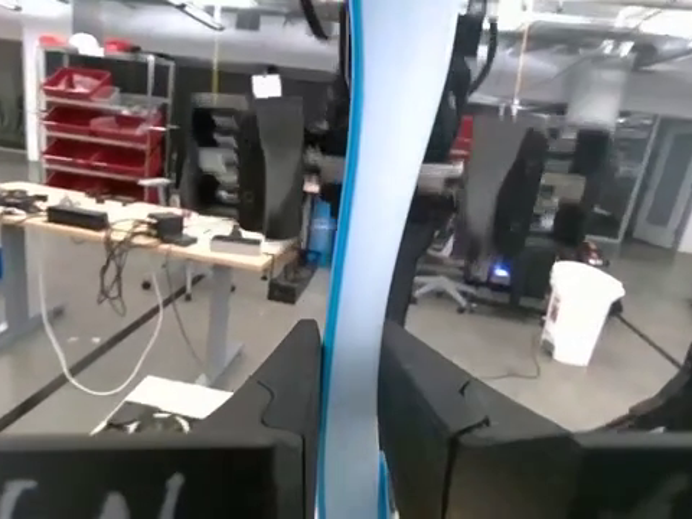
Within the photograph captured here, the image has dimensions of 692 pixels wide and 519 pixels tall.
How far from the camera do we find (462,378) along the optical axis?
0.077 m

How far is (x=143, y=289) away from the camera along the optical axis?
10.830ft

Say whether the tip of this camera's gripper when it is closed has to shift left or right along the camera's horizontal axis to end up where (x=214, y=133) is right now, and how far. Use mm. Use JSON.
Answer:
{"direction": "left", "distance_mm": 61}

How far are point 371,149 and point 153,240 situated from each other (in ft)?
6.331

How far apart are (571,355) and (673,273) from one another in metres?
3.083

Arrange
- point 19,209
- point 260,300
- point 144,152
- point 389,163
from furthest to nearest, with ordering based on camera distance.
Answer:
point 144,152, point 260,300, point 19,209, point 389,163

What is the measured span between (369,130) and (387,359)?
4.2 centimetres

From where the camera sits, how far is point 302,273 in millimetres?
2217

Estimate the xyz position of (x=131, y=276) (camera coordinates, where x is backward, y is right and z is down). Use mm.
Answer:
(-3368, -1605, 124)

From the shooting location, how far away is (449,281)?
4.122 metres

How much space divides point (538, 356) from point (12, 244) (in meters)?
3.281

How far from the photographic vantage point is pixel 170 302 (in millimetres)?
3127

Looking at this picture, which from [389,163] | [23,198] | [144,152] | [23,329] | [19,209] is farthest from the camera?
[144,152]

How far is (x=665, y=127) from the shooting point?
4.831 metres

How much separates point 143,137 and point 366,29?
476.5cm

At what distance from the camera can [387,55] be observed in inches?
2.92

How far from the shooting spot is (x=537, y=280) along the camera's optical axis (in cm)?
387.3

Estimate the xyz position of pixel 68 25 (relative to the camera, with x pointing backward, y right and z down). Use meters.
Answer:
(-4.541, -2.844, -2.405)

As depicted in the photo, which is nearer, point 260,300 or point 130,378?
point 130,378

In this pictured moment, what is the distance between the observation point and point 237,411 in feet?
0.207

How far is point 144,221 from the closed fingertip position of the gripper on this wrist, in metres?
2.078

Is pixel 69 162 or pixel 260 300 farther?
pixel 69 162

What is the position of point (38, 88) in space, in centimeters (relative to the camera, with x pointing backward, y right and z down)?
(-431.4, -301.5, -167.7)

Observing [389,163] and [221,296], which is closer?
[389,163]

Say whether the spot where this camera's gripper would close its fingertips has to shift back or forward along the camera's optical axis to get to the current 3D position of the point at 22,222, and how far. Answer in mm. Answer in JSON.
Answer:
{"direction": "forward", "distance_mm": 1760}

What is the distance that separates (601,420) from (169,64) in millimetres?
4593

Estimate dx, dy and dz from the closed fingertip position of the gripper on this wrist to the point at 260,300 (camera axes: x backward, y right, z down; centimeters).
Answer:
(-328.7, -63.7, 28.2)
